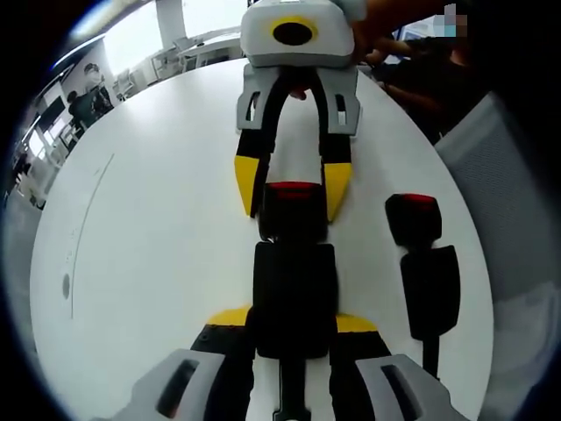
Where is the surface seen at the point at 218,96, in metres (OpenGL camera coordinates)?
(-0.126, 0.230, -0.260)

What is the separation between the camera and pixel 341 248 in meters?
0.15

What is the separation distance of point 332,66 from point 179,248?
204 mm

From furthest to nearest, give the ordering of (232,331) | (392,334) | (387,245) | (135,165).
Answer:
(135,165), (387,245), (392,334), (232,331)

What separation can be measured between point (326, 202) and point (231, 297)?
10.4 centimetres

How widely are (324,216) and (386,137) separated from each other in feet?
0.58

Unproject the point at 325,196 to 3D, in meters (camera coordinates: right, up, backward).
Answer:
(0.028, 0.021, -0.140)

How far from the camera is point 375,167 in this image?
0.618 ft

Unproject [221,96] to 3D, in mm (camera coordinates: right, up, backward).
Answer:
(-119, 224, -257)

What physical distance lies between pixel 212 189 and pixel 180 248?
2.58 inches

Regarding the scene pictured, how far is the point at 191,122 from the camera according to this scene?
22.2 centimetres

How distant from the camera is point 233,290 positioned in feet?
0.43

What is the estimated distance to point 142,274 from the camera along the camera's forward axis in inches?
5.12

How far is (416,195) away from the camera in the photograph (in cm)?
14.1

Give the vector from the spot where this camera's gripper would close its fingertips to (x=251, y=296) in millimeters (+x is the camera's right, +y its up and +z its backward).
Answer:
(-32, 4, -15)

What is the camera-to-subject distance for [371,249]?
14.8 cm

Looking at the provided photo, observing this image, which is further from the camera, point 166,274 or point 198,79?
point 198,79

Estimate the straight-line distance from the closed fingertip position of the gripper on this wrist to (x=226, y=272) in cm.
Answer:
6.0

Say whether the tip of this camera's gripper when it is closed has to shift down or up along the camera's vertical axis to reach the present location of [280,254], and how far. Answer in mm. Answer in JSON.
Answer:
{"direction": "up", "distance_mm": 40}

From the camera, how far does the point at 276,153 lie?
191mm

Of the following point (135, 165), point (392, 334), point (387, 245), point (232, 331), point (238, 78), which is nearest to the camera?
point (232, 331)

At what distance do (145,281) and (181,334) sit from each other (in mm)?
60

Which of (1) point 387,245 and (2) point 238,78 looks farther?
(2) point 238,78

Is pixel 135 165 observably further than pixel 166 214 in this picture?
Yes

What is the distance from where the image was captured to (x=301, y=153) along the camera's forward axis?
192 millimetres

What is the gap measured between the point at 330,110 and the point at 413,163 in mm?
156

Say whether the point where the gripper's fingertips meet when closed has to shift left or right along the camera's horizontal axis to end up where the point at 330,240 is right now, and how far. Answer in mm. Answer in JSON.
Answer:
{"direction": "right", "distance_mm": 31}
